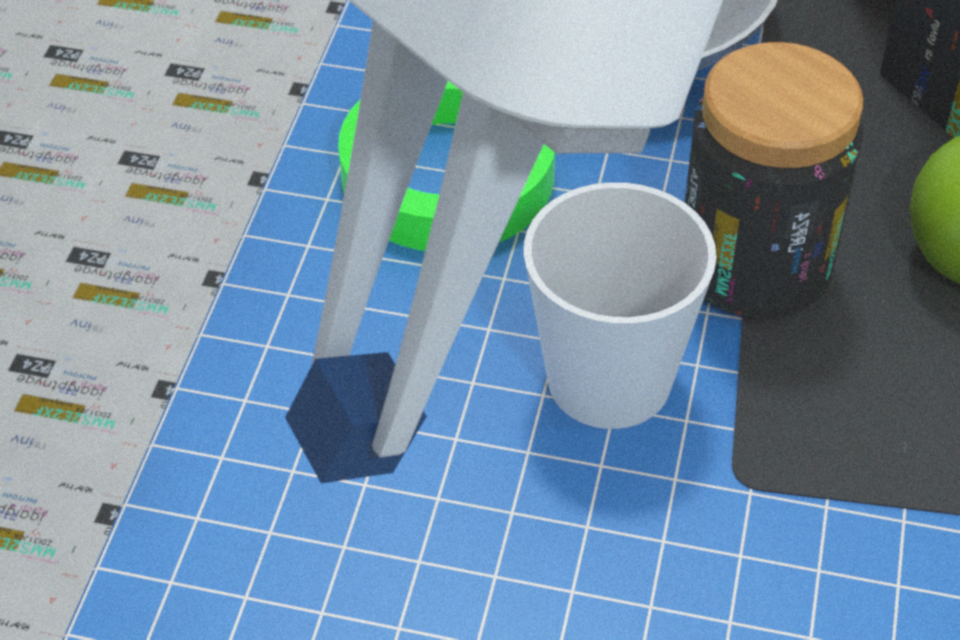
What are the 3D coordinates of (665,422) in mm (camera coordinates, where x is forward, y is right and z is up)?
(757, 82, -46)

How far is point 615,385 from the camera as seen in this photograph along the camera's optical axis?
2.374ft

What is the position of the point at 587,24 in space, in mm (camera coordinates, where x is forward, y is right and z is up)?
(311, 20, 54)

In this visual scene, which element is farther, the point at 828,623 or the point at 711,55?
the point at 711,55

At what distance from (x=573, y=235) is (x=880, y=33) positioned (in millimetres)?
282

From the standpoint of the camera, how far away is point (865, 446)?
0.746 metres

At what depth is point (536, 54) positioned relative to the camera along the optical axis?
313 mm

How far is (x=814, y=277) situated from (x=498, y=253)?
152 millimetres

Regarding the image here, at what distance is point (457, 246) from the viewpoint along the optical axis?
362 millimetres

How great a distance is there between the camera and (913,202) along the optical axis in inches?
31.10

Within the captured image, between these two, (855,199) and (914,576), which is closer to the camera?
(914,576)

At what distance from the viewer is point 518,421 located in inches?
29.86

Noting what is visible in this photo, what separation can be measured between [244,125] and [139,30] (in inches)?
9.24

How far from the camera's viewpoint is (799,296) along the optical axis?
0.780m

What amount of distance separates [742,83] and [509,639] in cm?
25.6

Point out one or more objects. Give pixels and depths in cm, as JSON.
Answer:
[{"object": "jar", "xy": [774, 174], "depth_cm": 72.1}, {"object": "block", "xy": [344, 416], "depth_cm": 39.0}]

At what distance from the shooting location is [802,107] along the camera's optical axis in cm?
72.2
